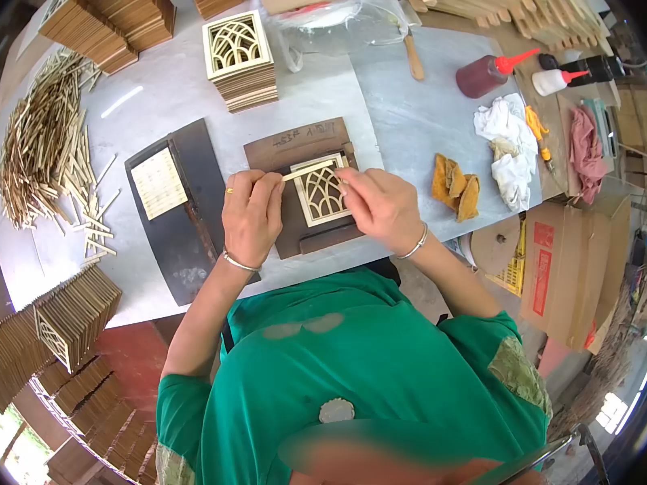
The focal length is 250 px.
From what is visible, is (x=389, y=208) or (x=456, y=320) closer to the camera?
(x=389, y=208)

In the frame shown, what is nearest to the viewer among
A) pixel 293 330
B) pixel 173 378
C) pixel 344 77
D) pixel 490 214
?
pixel 293 330

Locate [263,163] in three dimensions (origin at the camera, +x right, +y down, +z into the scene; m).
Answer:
(-0.081, -0.107, 0.319)

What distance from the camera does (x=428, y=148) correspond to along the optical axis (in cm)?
35.7

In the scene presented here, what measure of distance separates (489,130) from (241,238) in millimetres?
460

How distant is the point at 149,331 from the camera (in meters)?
0.617

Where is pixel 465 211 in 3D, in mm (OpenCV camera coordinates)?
(223, -49, 343)

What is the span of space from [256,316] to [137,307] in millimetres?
251

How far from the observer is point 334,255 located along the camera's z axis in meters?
0.376

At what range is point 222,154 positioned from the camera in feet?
1.056

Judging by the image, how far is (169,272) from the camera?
1.142 ft

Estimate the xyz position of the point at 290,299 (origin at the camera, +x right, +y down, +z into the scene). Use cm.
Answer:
(-4.8, 8.3, 35.6)

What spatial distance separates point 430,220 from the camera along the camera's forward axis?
1.256ft

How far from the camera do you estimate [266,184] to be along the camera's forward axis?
265 millimetres

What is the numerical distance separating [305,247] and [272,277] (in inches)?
2.99

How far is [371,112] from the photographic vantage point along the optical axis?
335mm

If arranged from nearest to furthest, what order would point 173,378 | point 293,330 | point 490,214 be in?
point 293,330
point 173,378
point 490,214

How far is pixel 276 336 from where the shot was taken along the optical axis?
0.238 meters

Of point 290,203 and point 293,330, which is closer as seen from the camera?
point 293,330

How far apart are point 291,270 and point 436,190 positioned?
25.7 centimetres

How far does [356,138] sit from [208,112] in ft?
0.728

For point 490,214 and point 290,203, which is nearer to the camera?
point 290,203

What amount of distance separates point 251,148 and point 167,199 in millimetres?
152
